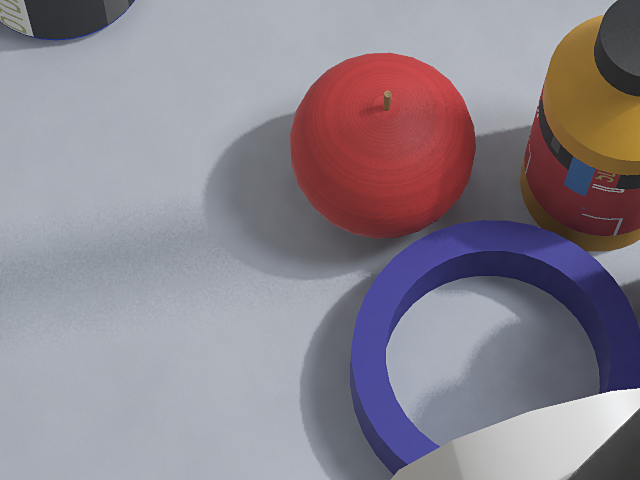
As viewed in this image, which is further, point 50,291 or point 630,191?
point 50,291

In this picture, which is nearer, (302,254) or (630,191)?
(630,191)

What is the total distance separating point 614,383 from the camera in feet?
2.071

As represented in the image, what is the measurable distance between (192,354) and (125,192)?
6.7 cm

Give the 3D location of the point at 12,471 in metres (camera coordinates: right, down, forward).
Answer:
(-0.105, 0.079, 0.642)

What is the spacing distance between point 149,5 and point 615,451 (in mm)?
375

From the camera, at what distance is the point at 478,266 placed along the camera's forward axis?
2.172 ft

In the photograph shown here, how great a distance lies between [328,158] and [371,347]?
0.215 feet

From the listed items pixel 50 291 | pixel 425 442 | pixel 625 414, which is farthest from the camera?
pixel 50 291

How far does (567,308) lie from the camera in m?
0.667

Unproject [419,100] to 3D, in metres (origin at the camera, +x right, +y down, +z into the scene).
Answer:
(0.033, -0.047, 0.632)

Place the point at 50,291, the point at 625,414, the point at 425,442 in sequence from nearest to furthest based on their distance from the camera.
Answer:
the point at 625,414 < the point at 425,442 < the point at 50,291

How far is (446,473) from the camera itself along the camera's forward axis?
1.503 feet

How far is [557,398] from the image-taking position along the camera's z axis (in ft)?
2.146

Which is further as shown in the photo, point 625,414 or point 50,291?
point 50,291

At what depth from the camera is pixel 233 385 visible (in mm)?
654

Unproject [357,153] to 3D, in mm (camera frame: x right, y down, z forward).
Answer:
(13, -29, 627)

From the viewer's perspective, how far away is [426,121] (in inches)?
24.80

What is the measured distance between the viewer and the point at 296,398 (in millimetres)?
653

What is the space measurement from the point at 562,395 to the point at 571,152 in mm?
92

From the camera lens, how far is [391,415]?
2.054 feet

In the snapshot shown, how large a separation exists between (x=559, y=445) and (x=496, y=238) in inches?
8.23

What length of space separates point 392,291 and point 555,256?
0.058m
